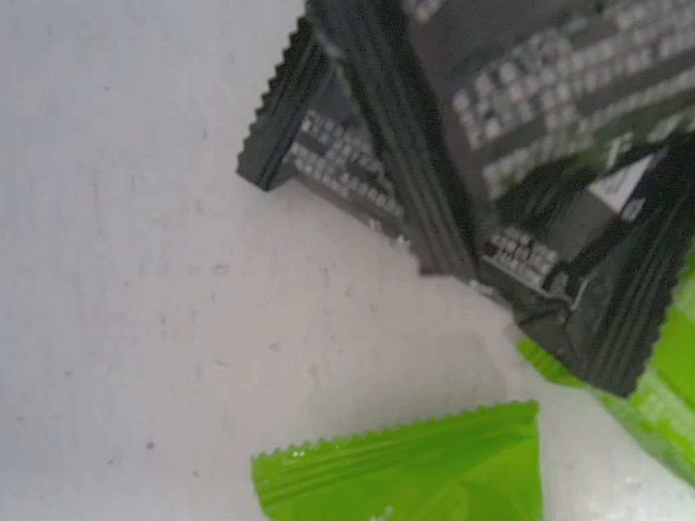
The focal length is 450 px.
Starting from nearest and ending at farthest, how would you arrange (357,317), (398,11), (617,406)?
(398,11), (617,406), (357,317)

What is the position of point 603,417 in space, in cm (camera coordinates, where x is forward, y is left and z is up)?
(9.1, -5.7, -3.3)

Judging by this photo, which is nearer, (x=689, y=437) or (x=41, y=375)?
(x=689, y=437)

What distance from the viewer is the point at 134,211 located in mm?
119

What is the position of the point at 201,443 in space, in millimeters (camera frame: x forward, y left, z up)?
(111, 35, -42)

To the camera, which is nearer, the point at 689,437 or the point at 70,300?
the point at 689,437

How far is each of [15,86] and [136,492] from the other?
0.320 feet

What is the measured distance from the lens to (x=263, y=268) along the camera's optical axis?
111mm

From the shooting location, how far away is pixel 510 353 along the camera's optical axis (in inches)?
3.80

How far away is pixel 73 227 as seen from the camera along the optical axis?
122mm

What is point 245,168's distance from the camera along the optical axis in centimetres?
10.1

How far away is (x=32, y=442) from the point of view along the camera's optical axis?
120 millimetres

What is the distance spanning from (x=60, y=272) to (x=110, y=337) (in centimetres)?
1.9

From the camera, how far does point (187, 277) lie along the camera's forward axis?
0.115 meters

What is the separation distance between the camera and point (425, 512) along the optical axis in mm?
77

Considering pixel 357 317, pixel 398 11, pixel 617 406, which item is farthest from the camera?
pixel 357 317

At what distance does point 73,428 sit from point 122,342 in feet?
0.079

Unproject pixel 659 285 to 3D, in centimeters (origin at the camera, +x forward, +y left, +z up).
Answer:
(7.5, -5.7, -0.4)

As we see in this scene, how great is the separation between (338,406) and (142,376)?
49mm

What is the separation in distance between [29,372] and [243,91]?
8.4 cm

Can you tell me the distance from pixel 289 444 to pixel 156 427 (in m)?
0.033

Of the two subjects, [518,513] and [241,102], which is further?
[241,102]

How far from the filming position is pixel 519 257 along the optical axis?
0.083 metres
